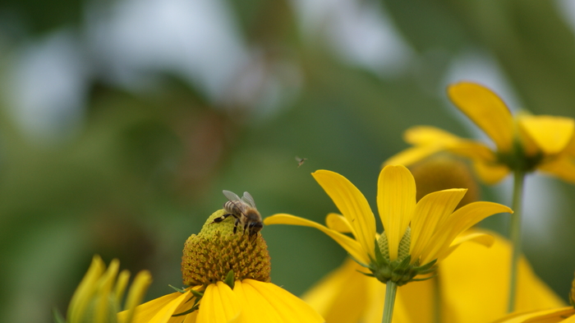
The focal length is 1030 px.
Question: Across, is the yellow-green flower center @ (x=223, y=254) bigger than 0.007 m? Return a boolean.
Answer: True

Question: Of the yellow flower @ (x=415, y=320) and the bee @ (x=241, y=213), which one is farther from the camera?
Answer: The yellow flower is further.

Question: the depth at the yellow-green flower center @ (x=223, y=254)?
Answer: Close to 0.221 m.

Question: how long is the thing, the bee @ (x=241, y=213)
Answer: I make the bee @ (x=241, y=213) about 0.012 m.

